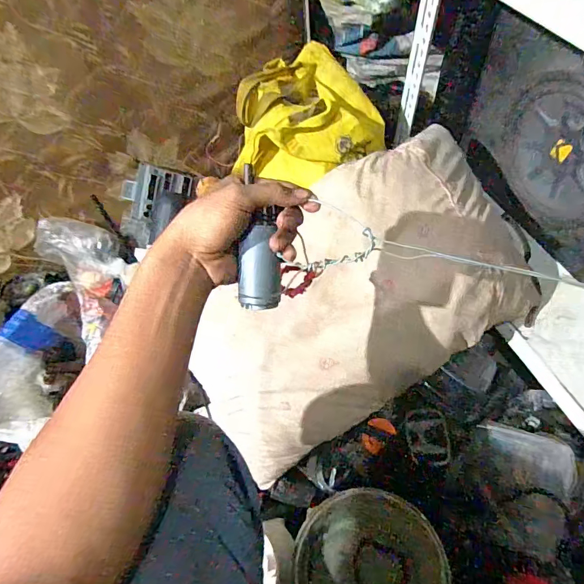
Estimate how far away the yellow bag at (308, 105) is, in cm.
69.4
